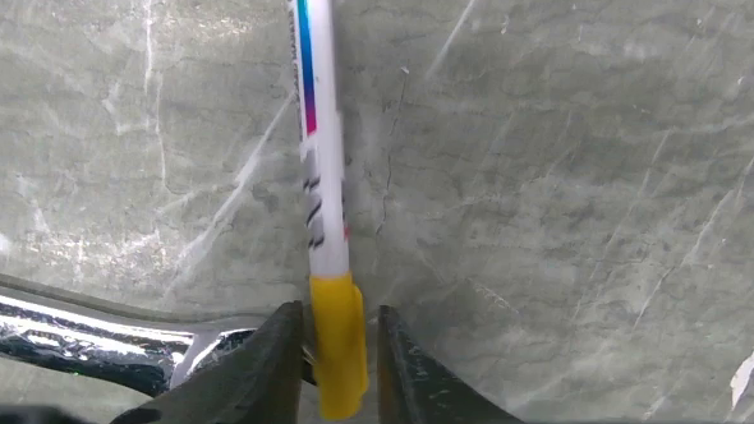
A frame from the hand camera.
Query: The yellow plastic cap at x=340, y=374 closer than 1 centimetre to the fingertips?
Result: Nope
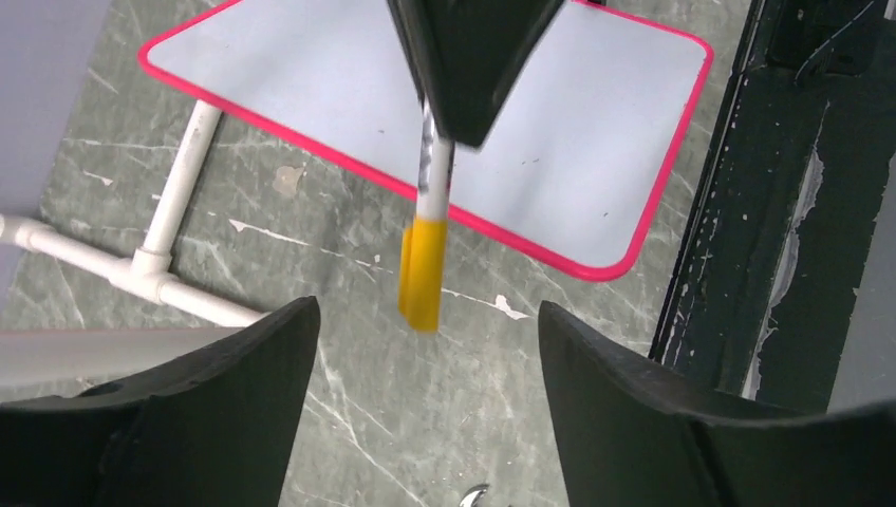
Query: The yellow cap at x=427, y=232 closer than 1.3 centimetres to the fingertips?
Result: Nope
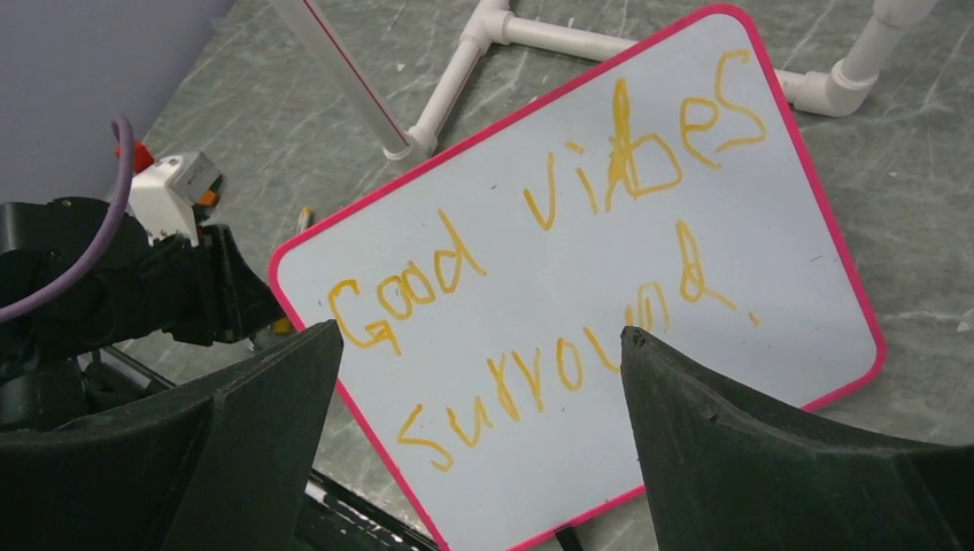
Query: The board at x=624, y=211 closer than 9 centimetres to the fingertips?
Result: Nope
